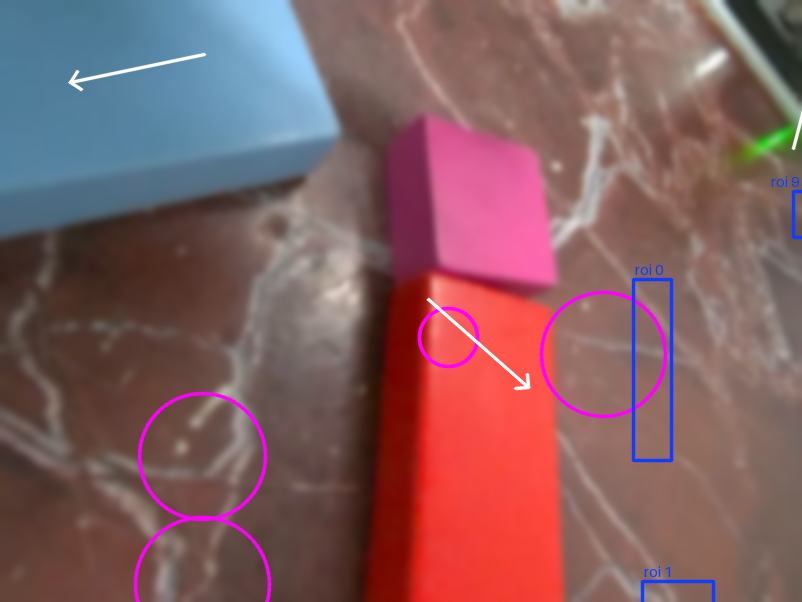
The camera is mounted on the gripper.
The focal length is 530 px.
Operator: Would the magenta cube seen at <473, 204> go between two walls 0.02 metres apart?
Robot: no
